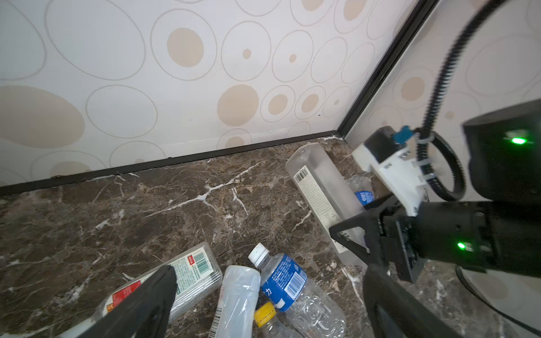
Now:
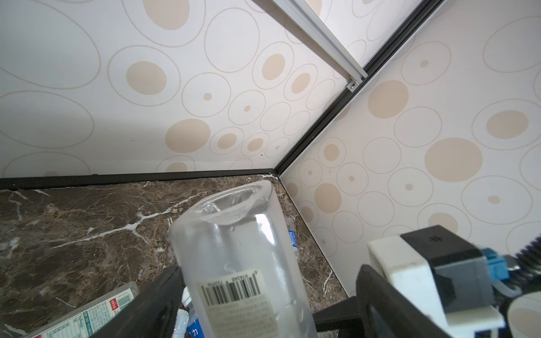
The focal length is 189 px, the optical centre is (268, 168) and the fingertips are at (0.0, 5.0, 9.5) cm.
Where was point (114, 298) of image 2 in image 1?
[191, 255]
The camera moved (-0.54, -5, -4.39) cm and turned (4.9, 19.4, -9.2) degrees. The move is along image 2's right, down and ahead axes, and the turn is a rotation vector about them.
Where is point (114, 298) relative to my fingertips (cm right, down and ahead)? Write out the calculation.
In image 1: (191, 255)
Lens distortion: small
Without the rotation = (191, 255) rotated by (-4.9, -19.4, 9.2) degrees = (73, 278)
Parallax in x = 73 − 114 = -41 px
Pixels from centre = 73 − 268 = -195 px
Depth = (focal length × move right − pixels from centre × move ahead) ÷ parallax = (189 × (-0.54) − (-195) × (-4.39)) ÷ (-41) = (-102.06 − 856.05) ÷ (-41) = -958.11 ÷ (-41) = 23.4 cm
Right of the camera ≈ -19.0 cm
Down from the camera ≈ 15.1 cm
Offset = (right, down, depth) − fingertips = (-19.0, 15.1, 23.4) − (0.0, 5.0, 9.5) = (-19.0, 10.1, 13.9) cm
Is that point where the fingertips would close? no
